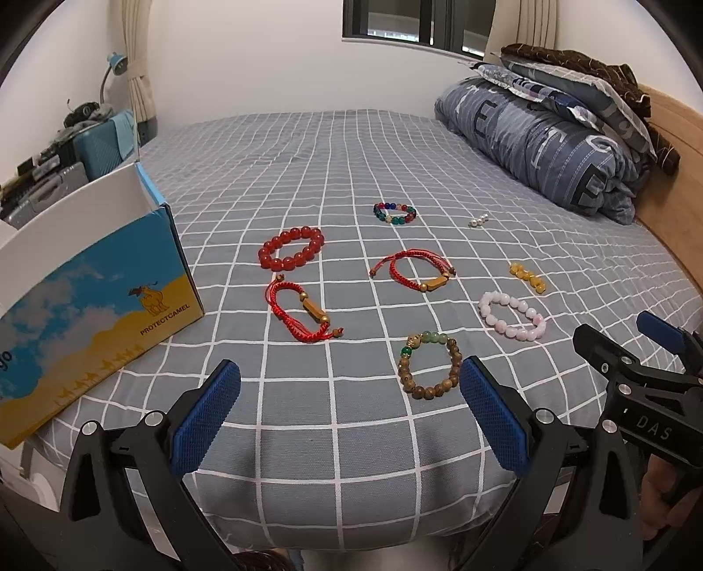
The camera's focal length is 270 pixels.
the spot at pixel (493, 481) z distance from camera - 12 centimetres
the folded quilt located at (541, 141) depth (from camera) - 51 centimetres
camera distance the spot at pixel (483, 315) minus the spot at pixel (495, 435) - 17 centimetres
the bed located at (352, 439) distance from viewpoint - 15 centimetres
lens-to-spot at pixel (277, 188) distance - 47 centimetres
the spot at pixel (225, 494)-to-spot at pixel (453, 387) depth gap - 6 centimetres
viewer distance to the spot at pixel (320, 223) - 36 centimetres
